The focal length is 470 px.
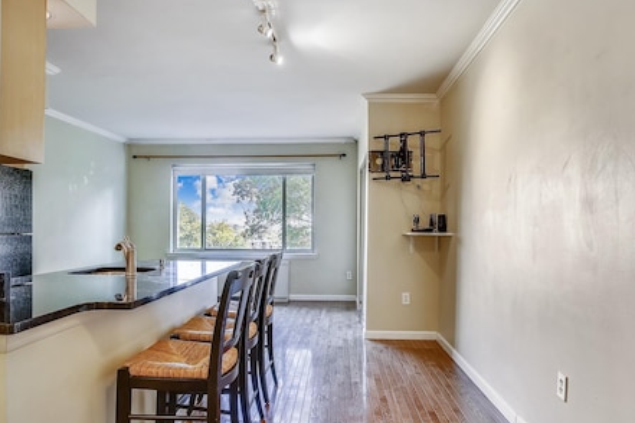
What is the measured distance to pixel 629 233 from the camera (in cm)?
167

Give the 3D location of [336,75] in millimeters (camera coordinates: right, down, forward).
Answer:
(155, -1177, 4202)

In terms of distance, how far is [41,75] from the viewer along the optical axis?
6.33 ft

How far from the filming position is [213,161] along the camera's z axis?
7212 mm

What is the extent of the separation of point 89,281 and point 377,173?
3108 mm

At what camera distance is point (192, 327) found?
2480mm

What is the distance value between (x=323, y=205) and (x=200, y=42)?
3.98 meters

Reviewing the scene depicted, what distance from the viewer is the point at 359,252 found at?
6.96 meters

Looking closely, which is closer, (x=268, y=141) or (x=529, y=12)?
(x=529, y=12)

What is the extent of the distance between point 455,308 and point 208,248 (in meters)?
4.35

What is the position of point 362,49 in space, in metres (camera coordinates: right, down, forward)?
(0.33, -1.20, 3.61)

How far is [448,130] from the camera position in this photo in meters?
4.39

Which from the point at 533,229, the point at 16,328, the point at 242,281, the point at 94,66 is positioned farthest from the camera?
the point at 94,66

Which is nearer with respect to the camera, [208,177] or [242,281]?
[242,281]

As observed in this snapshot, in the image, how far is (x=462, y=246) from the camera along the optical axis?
386 centimetres

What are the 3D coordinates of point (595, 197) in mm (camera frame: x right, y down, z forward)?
(1079, -48, 1885)

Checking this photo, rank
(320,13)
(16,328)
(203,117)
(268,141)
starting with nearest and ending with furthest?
1. (16,328)
2. (320,13)
3. (203,117)
4. (268,141)

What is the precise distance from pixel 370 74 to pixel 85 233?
424 centimetres

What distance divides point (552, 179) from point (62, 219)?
5.35 m

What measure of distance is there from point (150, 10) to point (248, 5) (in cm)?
62

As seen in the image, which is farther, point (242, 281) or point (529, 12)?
point (529, 12)

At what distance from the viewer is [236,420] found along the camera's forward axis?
2.04 meters

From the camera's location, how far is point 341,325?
537cm
